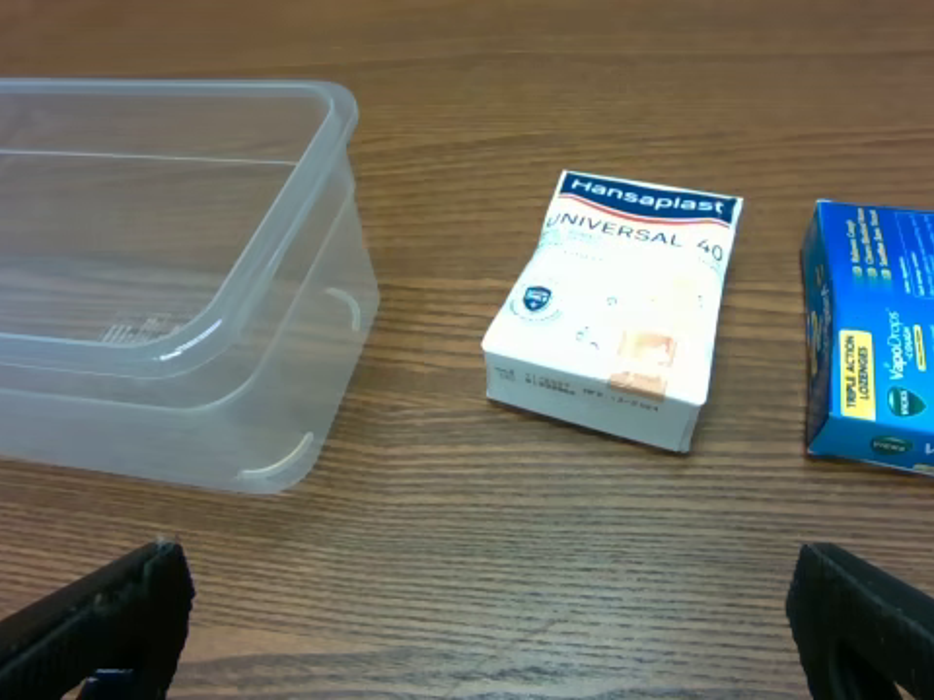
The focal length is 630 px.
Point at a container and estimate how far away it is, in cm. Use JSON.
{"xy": [121, 290], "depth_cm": 31.8}
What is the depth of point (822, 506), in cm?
21.4
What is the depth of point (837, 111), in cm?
35.4
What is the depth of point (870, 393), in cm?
20.5
